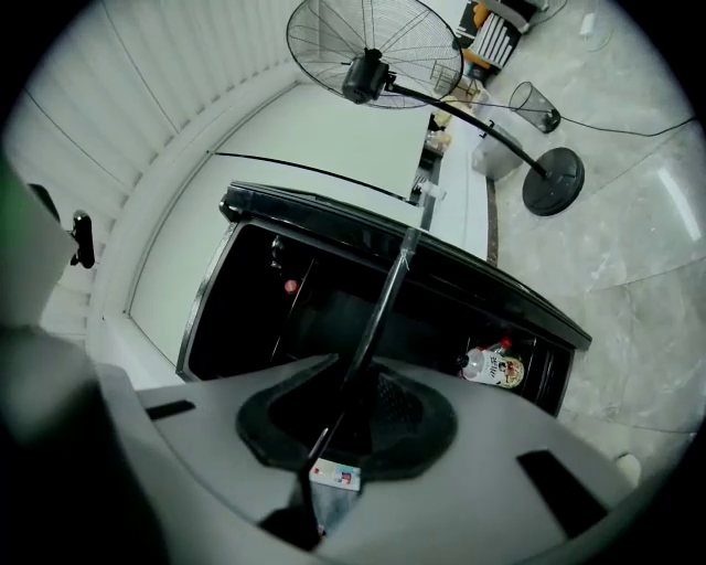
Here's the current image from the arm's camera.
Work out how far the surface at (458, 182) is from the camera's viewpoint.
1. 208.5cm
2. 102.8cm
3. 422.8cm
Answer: 2. 102.8cm
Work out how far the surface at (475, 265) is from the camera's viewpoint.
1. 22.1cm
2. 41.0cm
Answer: 1. 22.1cm
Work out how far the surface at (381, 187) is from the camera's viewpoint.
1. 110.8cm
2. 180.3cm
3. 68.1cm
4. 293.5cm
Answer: 1. 110.8cm
